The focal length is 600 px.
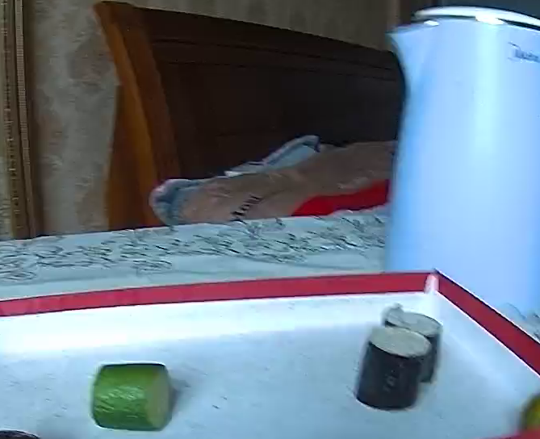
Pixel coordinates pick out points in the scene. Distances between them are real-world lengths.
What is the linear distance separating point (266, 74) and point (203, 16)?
0.275 metres

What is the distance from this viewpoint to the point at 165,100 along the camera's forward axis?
1.292 meters

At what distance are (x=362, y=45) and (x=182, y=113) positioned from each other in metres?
1.303

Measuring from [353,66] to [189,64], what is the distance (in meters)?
1.051

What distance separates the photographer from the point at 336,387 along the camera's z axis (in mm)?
320

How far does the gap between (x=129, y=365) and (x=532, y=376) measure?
21.7 cm

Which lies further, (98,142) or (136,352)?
(98,142)

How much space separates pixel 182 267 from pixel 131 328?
0.162 meters

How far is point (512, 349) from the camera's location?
0.328 metres

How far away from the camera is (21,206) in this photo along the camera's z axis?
3.524ft

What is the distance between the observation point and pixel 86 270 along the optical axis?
1.690 feet

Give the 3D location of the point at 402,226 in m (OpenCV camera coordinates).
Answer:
(0.106, 0.003, 0.480)

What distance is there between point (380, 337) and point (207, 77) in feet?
4.038

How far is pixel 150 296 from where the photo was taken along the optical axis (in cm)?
37.0

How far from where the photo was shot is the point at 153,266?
0.525 metres

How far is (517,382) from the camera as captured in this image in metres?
0.317

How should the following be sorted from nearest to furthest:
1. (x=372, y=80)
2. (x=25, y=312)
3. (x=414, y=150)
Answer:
(x=25, y=312) → (x=414, y=150) → (x=372, y=80)

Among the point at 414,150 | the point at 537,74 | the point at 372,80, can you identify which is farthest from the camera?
the point at 372,80

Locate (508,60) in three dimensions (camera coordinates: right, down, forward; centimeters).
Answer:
(17.6, -12.5, 41.7)

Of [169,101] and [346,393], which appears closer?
[346,393]

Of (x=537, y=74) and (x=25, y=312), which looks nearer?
(x=25, y=312)

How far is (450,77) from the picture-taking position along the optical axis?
17.16 inches

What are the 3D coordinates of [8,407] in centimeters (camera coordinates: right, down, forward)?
(-14.0, 9.6, 28.9)
